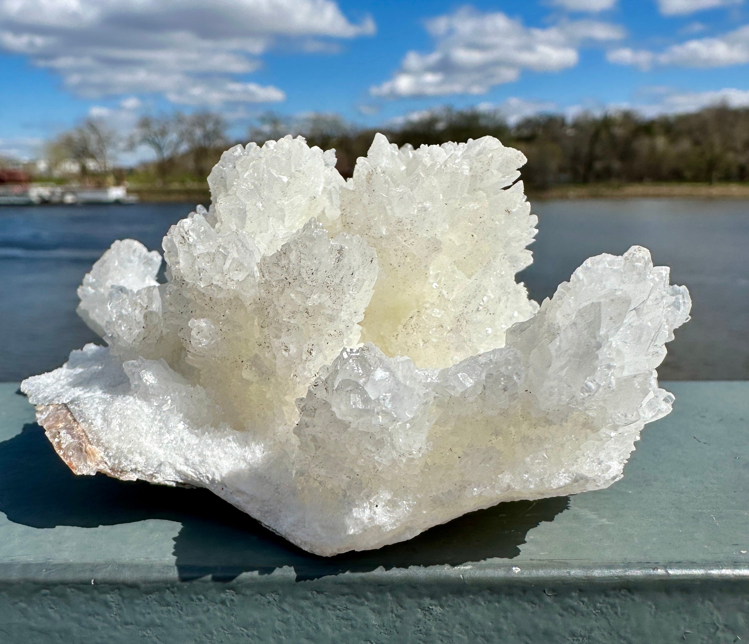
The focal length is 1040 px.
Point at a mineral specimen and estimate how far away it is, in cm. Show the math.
Location: (363, 350)
Edge pixels: (22, 386), (687, 319)
Size in the image = √((687 − 22)² + (386 − 319)²) = 668 px
True size ≈ 10.0 cm
Distance from the camera = focal length × true size / size in the image = 1040 × 10.0 / 668 = 15.6 cm
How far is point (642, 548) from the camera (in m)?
0.154
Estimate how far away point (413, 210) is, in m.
0.156
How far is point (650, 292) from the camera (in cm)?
15.4
